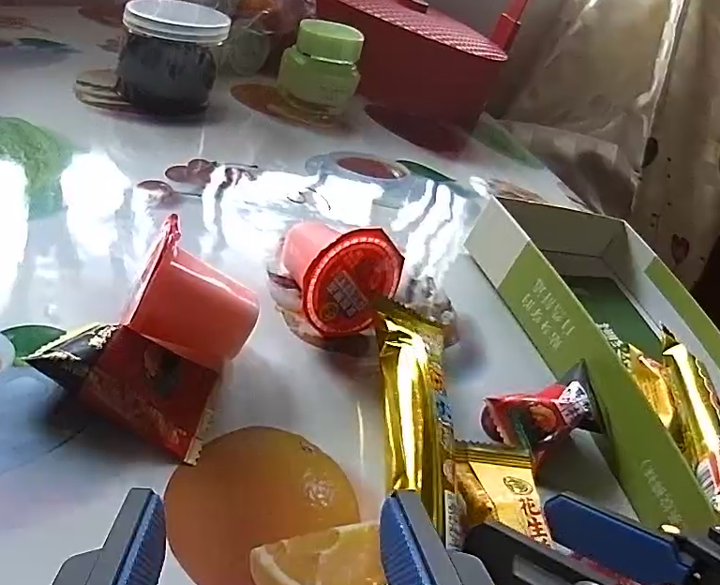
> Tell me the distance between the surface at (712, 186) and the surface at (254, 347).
Estimated: 75.5 centimetres.
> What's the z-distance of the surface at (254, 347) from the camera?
About 21.6 centimetres.
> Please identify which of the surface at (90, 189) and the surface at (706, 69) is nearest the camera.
The surface at (90, 189) is closer.
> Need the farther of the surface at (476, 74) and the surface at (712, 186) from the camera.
It's the surface at (712, 186).
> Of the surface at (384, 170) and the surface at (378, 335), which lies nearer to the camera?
The surface at (378, 335) is closer to the camera.
